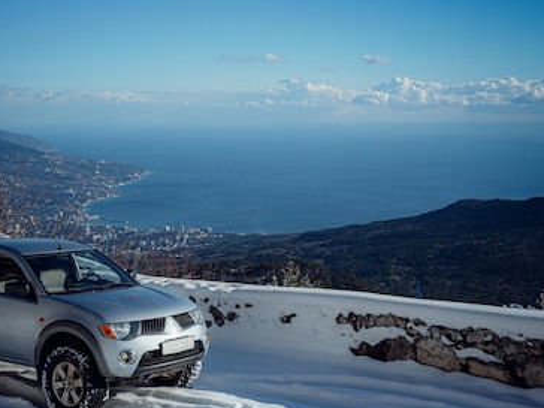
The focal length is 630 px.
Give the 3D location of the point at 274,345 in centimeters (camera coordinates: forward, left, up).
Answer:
(802, -2, -178)

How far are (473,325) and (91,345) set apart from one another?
12.6 ft

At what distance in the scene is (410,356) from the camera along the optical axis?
281 inches

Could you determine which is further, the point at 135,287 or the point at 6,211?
the point at 6,211

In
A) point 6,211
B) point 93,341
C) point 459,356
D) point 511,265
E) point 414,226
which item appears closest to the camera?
point 93,341

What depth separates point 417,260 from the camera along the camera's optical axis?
164ft

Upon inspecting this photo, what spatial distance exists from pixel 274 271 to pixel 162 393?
74.4 ft

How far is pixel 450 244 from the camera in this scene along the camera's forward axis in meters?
53.1

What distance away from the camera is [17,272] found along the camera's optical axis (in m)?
6.50

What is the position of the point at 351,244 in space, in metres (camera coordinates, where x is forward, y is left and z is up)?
(57.67, -7.19, -3.64)

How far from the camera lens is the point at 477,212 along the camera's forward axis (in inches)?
2449

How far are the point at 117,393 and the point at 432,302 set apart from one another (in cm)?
357

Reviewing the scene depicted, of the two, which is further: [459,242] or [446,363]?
[459,242]

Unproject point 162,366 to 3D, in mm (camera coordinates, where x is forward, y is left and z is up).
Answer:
(5919, 1026, -1518)

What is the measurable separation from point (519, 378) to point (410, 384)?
42.3 inches

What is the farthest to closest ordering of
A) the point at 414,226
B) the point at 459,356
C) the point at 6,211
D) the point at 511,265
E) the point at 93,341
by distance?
the point at 414,226 > the point at 511,265 > the point at 6,211 > the point at 459,356 > the point at 93,341

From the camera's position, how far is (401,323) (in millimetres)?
7179

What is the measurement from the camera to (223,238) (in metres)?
75.4

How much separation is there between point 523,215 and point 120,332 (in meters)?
56.9

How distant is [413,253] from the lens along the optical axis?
51792 millimetres

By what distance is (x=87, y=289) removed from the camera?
6.54 metres

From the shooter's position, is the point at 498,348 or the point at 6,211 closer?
the point at 498,348

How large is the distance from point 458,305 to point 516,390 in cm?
103
